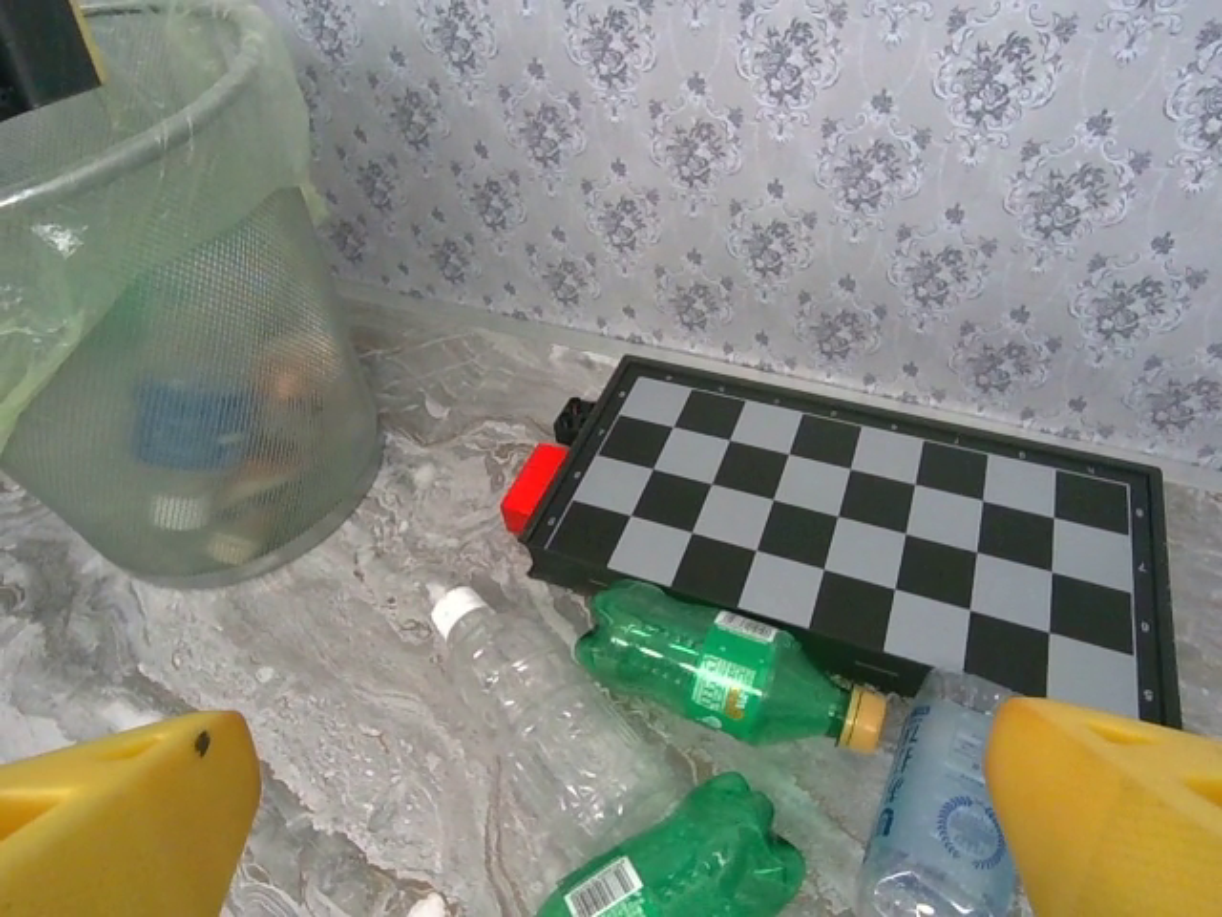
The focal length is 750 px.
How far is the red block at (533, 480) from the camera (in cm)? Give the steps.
Physical size ≈ 6.4 cm
Opposite edges: (506, 527), (553, 446)
Size in pixels = √((553 - 506)² + (527 - 446)²) = 94 px
Distance from the camera = focal length × physical size / size in pixels = 750 × 6.4 / 94 = 51.1 cm
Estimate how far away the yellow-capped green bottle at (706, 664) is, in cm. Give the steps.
Physical size ≈ 15.4 cm
Opposite edges: (594, 621), (879, 730)
Size in pixels = √((879 - 594)² + (730 - 621)²) = 305 px
Distance from the camera = focal length × physical size / size in pixels = 750 × 15.4 / 305 = 37.9 cm
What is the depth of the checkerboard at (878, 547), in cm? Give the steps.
Physical size ≈ 35.1 cm
Opposite edges: (558, 479), (1168, 610)
Size in pixels = √((1168 - 558)² + (610 - 479)²) = 624 px
Distance from the camera = focal length × physical size / size in pixels = 750 × 35.1 / 624 = 42.2 cm
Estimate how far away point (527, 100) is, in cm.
53.2
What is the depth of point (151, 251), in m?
0.327
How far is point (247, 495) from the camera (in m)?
0.448
